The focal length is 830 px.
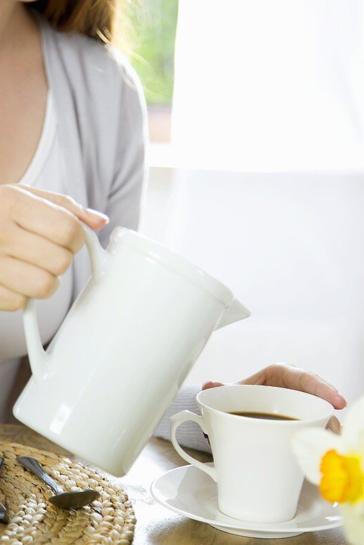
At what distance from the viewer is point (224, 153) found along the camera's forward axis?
7.21 feet

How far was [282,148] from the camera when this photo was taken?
2197 millimetres

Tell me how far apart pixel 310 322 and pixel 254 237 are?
277 millimetres

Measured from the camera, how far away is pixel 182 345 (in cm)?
62

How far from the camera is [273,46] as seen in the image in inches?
82.9

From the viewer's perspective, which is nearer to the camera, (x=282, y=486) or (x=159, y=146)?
(x=282, y=486)

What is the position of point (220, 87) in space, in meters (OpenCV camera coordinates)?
(0.10, -0.48, 2.13)

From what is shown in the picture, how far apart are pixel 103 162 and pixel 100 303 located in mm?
692

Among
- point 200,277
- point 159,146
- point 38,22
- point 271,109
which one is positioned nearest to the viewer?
point 200,277

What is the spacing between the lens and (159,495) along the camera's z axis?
71cm

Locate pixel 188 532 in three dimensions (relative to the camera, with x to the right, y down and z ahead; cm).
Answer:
(1, 21, 69)

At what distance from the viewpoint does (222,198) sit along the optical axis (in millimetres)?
2284

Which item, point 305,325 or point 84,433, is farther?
point 305,325

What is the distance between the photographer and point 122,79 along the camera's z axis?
132 cm

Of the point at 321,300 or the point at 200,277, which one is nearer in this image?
the point at 200,277

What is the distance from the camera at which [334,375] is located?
7.39 ft

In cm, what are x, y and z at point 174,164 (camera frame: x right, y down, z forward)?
(-2, -29, 222)

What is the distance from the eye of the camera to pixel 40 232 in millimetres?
629

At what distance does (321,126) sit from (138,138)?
94 centimetres

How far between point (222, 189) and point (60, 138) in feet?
3.60

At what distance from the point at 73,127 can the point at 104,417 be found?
2.25 feet

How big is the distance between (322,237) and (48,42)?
1158 millimetres

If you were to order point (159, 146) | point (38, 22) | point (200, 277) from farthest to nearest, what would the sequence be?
point (159, 146), point (38, 22), point (200, 277)
